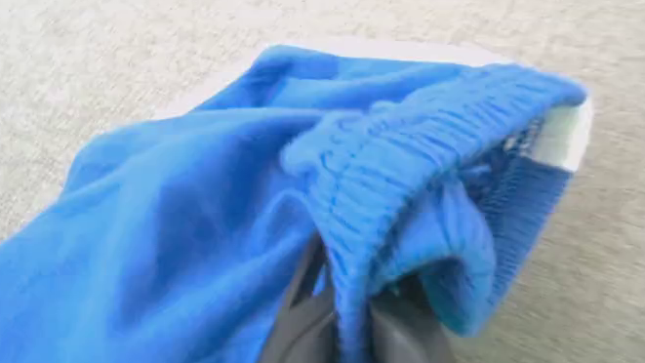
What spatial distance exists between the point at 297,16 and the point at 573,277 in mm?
174

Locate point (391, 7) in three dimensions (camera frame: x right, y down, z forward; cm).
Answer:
(3.4, -8.7, 23.6)

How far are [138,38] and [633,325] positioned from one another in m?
0.251

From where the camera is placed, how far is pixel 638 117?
182 millimetres

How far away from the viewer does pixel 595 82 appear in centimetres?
19.3

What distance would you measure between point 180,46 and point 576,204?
0.194 metres

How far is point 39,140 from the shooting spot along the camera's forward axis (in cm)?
22.9

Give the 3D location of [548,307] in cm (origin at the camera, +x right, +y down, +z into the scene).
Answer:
(7.4, 4.1, 15.3)

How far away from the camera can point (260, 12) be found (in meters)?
0.248

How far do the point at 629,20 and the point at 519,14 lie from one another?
0.049 meters

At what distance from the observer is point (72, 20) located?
0.889 ft

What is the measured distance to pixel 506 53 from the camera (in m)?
0.209

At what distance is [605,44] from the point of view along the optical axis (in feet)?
0.668

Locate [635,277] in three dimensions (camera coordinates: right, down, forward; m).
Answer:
(0.104, 0.032, 0.153)

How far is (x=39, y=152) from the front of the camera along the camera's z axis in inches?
8.87

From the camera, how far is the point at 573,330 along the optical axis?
0.149m

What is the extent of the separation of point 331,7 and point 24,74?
16.1 cm
